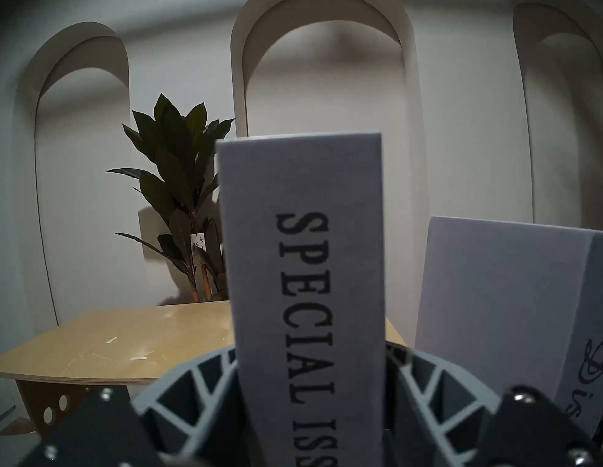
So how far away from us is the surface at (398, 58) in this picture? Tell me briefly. I'd estimate 1.41 metres.
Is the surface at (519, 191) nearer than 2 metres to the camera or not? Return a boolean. true
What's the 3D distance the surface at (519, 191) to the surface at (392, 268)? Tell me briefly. My estimate is 0.68 metres.
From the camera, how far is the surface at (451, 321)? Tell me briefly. 0.19 metres.
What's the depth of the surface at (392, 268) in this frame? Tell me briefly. I'd say 1.47 metres.
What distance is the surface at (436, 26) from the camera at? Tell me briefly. About 1.21 metres.
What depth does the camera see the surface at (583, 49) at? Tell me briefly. Its depth is about 1.31 metres.
